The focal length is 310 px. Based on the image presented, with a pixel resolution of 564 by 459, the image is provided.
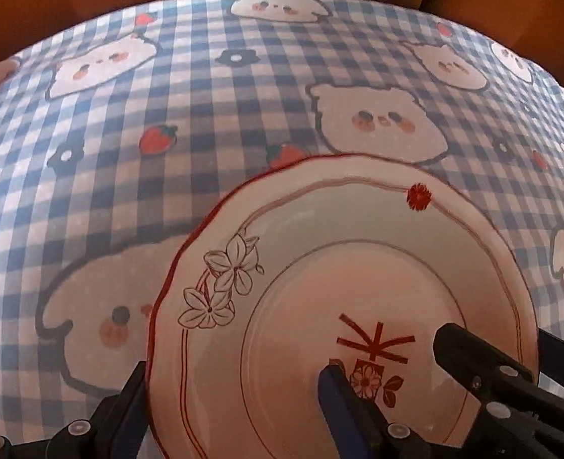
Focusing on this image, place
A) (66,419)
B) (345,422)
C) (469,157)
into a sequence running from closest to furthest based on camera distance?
(345,422) → (66,419) → (469,157)

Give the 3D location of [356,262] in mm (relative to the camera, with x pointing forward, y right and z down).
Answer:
(134, 33, 14)

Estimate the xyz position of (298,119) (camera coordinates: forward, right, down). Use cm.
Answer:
(18.6, 1.2, -6.9)

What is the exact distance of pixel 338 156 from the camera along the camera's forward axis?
0.430ft

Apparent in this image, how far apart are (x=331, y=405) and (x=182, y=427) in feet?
0.165

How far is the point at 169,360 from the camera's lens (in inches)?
3.55

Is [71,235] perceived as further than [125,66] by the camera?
No

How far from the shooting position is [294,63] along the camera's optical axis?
8.47 inches

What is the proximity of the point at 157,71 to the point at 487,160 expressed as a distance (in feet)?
0.843

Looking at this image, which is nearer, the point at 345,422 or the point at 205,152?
the point at 345,422

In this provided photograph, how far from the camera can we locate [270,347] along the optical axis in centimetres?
11.6

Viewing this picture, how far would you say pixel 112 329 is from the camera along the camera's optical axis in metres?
0.121

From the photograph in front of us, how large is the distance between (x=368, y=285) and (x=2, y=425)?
8.02 inches

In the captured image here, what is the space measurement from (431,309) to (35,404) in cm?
20.1

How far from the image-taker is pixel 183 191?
0.155 meters

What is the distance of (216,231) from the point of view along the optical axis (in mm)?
111

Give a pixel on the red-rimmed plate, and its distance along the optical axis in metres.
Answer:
(340, 338), 0.123 metres

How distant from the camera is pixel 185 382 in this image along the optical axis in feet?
0.293

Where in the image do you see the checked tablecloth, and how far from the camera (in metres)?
[184, 102], 0.185 metres
